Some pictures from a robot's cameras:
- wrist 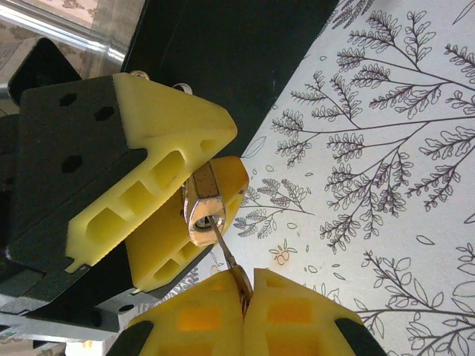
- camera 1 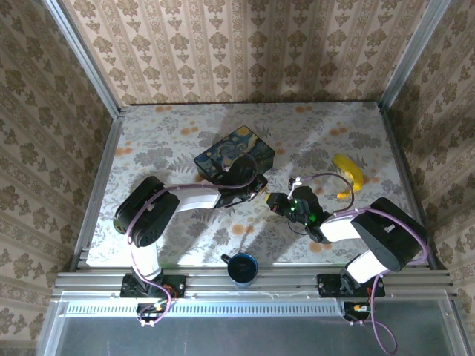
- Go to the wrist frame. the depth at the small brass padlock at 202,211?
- around 94 millimeters
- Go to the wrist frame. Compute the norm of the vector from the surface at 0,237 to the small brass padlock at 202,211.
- around 53 millimeters
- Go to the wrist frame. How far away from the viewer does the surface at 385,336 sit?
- around 104 millimeters
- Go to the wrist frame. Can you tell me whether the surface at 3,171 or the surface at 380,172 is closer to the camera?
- the surface at 3,171
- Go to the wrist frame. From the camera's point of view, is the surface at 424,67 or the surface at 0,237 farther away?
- the surface at 424,67
